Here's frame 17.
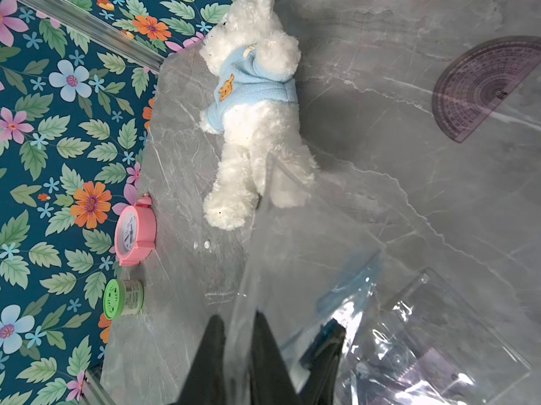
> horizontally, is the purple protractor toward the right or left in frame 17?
Right.
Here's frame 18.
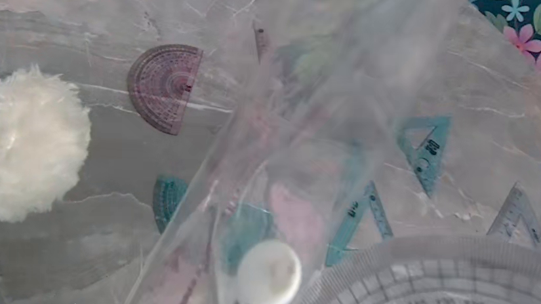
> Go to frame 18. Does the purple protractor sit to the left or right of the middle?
Left.
